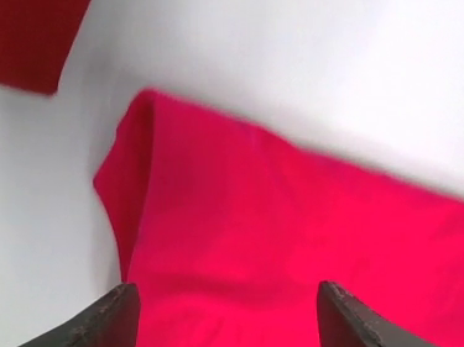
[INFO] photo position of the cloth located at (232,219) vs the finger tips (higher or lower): higher
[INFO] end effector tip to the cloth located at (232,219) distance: 2.5 in
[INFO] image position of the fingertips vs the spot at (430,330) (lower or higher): higher
